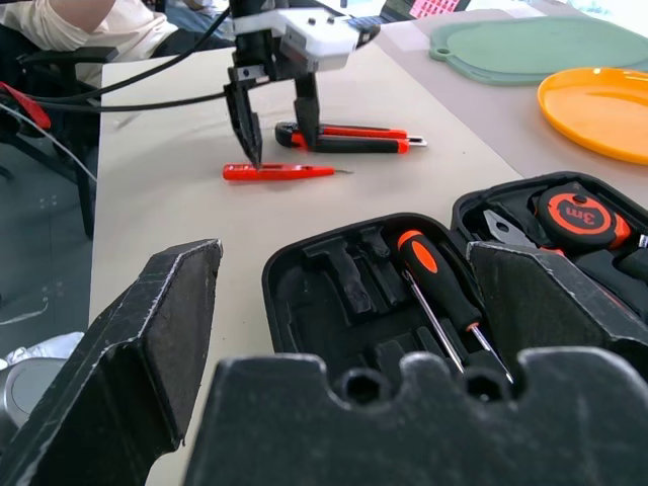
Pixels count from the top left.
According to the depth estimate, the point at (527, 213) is 31 centimeters from the camera.
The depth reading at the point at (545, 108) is 43 centimeters.
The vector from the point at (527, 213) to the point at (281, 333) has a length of 21 centimeters.
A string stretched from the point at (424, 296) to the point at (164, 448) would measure 22 centimeters.
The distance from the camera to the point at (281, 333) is 24 centimeters.
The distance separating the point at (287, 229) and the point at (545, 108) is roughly 32 centimeters.
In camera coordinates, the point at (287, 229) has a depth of 34 centimeters.
